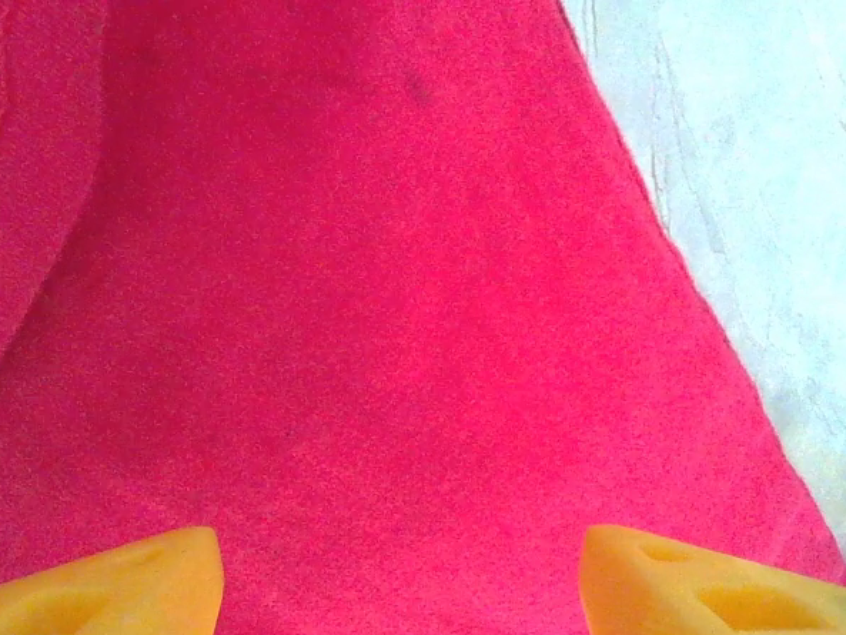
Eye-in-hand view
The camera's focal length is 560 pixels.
<question>From the hand camera, give the cloth at pixel (367, 320)'s vertical offset from the gripper centerline. Use a full sentence.</question>
<answer>In the end effector frame, the vertical misalignment between the approach axis and the cloth at pixel (367, 320) is 0.9 inches up.</answer>
<question>How far do I shift left or right to line up with the cloth at pixel (367, 320)? Use a full sentence.</question>
<answer>Centering the tool tip on the cloth at pixel (367, 320) calls for a sideways translation of 0.3 inches to the left.</answer>
<question>For this image, determine the depth of the cloth at pixel (367, 320). Use a full sentence.</question>
<answer>The cloth at pixel (367, 320) appears at a camera distance of 4.8 inches.</answer>
